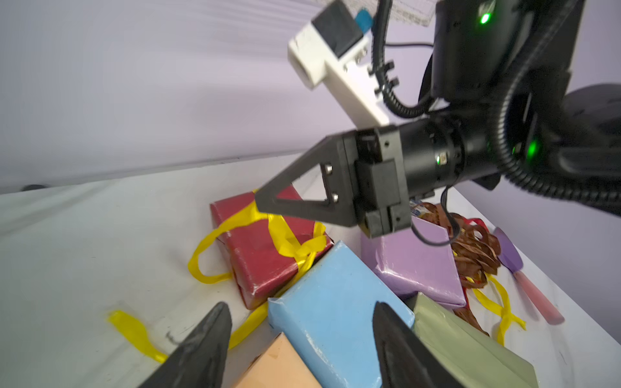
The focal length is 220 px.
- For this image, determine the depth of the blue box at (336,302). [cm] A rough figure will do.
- 27 cm.
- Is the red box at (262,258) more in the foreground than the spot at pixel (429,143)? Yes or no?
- No.
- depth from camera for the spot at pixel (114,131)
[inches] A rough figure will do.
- Maybe 14 in.
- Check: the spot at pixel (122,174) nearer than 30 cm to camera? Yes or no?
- No.
